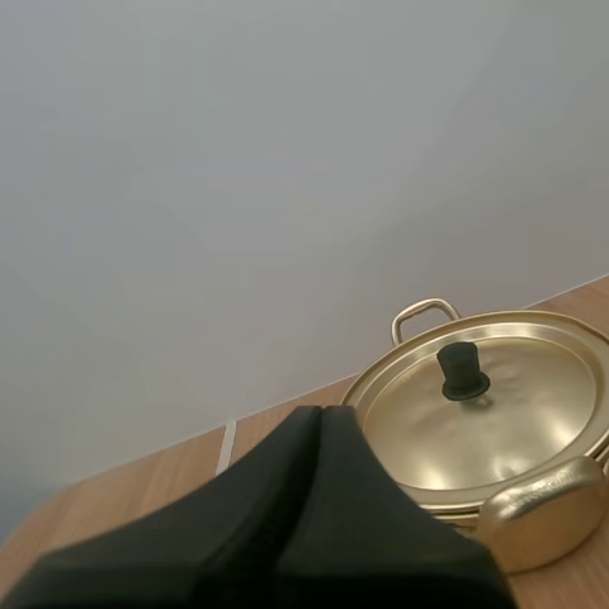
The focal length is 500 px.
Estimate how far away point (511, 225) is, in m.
0.463
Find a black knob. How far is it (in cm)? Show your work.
Position in the image: (463, 371)
Edges: (459, 341), (467, 400)
Apparent size = √((467 - 459)² + (400 - 341)²) = 60 px
Actual size ≈ 3.3 cm
Depth = focal length × actual size / apparent size = 500 × 3.3 / 60 = 27.5 cm
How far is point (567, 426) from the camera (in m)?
0.235
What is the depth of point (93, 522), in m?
0.431
